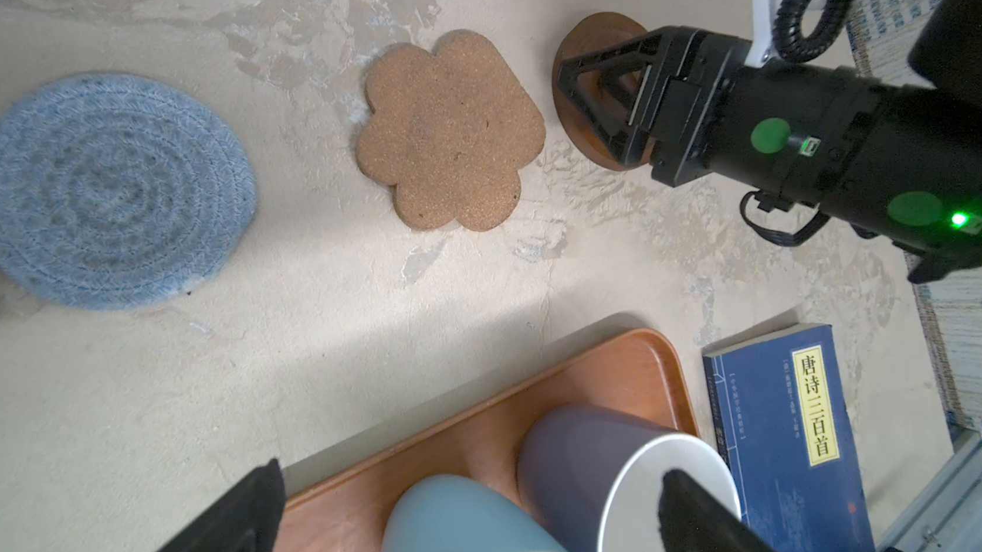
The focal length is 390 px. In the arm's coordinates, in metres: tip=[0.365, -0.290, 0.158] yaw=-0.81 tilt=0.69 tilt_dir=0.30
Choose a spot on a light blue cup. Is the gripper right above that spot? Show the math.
Light blue cup: at (477, 542)
Spot straight below the gripper: (379, 398)
Error right in the image ≈ 0.025 m
Error up in the image ≈ -0.038 m
Image right, in the arm's axes = (cos(yaw), sin(yaw)) = (cos(-0.81), sin(-0.81)) = (0.689, -0.724)
Image up, in the arm's axes = (-sin(yaw), cos(yaw)) = (0.724, 0.689)
Move = error right · image right + error up · image up = 0.025 · (0.689, -0.724) + (-0.038) · (0.724, 0.689) = (-0.010, -0.044) m
Goal = tip + move = (0.365, -0.290) + (-0.010, -0.044) = (0.355, -0.334) m
Distance to move = √((-0.010)² + (-0.044)²) = 0.045 m
Lined up (within 0.02 m)? 0.045 ≥ 0.02, so no
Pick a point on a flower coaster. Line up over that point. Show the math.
Flower coaster: at (449, 132)
Spot straight below the gripper: (379, 398)
Error right in the image ≈ 0.037 m
Error up in the image ≈ 0.150 m
Image right, in the arm's axes = (cos(yaw), sin(yaw)) = (cos(-0.81), sin(-0.81)) = (0.689, -0.724)
Image up, in the arm's axes = (-sin(yaw), cos(yaw)) = (0.724, 0.689)
Move = error right · image right + error up · image up = 0.037 · (0.689, -0.724) + 0.150 · (0.724, 0.689) = (0.134, 0.077) m
Goal = tip + move = (0.365, -0.290) + (0.134, 0.077) = (0.499, -0.213) m
Distance to move = √(0.134² + 0.077²) = 0.155 m
Lined up before moving (within 0.02 m)? 0.155 ≥ 0.02, so no
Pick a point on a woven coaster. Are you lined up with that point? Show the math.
Woven coaster: at (108, 189)
Spot straight below the gripper: (379, 398)
Error right in the image ≈ -0.128 m
Error up in the image ≈ 0.097 m
Image right, in the arm's axes = (cos(yaw), sin(yaw)) = (cos(-0.81), sin(-0.81)) = (0.689, -0.724)
Image up, in the arm's axes = (-sin(yaw), cos(yaw)) = (0.724, 0.689)
Move = error right · image right + error up · image up = -0.128 · (0.689, -0.724) + 0.097 · (0.724, 0.689) = (-0.018, 0.160) m
Goal = tip + move = (0.365, -0.290) + (-0.018, 0.160) = (0.347, -0.130) m
Distance to move = √((-0.018)² + 0.160²) = 0.161 m
Lined up (within 0.02 m)? 0.161 ≥ 0.02, so no
